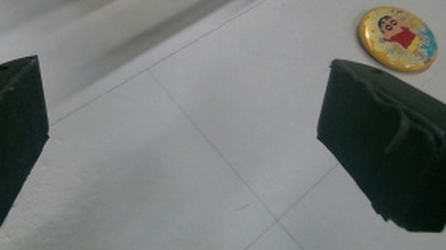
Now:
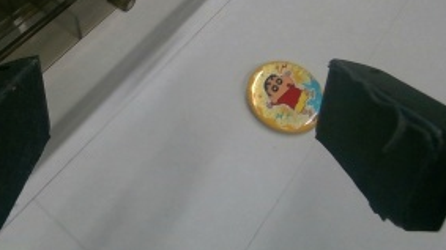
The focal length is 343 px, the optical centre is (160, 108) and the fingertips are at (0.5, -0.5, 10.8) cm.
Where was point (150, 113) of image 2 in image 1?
[261, 27]
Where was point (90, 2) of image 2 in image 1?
out of view
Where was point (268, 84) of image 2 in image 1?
[382, 22]
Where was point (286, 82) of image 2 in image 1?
[401, 25]
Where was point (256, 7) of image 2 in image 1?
out of view
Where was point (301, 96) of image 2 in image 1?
[415, 40]
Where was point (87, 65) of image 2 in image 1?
out of view
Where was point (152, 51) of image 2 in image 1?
out of view
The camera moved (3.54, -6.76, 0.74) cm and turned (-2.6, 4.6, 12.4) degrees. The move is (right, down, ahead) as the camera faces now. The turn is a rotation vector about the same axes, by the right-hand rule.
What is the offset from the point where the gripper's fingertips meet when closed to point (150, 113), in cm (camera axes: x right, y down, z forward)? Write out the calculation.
Same point in image 1: (261, 27)
Lens distortion: small
Corrected for the turn = (261, 27) rotated by (2.6, -4.6, -12.4) degrees = (212, -5)
Disparity in y = -5 - 113 = -118 px
Pixels from centre = -5 - 108 = -113 px
Depth = (focal length * move down - pixels from centre * move ahead) / disparity = (343 * (-6.76) - (-113) * 0.74) / (-118) = (-2318.68 - (-83.62)) / (-118) = -2235.06 / (-118) = 18.9 cm
Right of the camera = (x - centre x) * depth / focal length = (150 - 160) * 18.9 / 343 = -0.6 cm
Down from the camera = (y - centre y) * depth / focal length = (113 - 108) * 18.9 / 343 = 0.3 cm
From the fingertips = (right, down, depth) - fingertips = (-0.6, 0.3, 18.9) - (0.5, -0.5, 10.8) = (-1.1, 0.8, 8.1) cm
Between the fingers? no
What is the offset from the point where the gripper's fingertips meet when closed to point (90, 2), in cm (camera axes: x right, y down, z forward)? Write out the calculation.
Same point in image 1: out of view, so can't triangulate
Estimated depth ~ 14.9 cm
Right of the camera = (x - centre x) * depth / focal length = (90 - 160) * 14.9 / 343 = -3.0 cm
Down from the camera = (y - centre y) * depth / focal length = (2 - 108) * 14.9 / 343 = -4.6 cm
From the fingertips = (right, down, depth) - fingertips = (-3.0, -4.6, 14.9) - (0.5, -0.5, 10.8) = (-3.5, -4.1, 4.1) cm
Between the fingers? no
